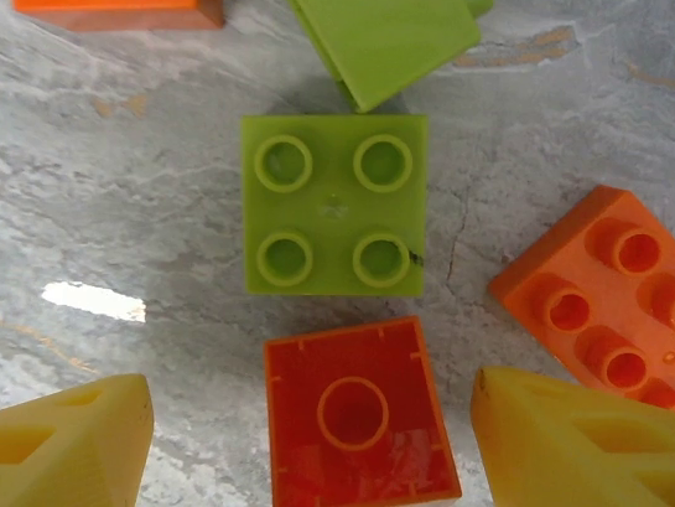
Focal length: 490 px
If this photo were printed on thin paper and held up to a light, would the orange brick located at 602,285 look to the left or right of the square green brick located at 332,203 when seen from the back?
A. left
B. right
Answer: A
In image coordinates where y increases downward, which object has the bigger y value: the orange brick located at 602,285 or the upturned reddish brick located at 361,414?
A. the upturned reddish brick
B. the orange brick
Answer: A
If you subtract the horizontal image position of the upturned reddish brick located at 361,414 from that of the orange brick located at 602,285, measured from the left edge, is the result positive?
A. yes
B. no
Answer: A
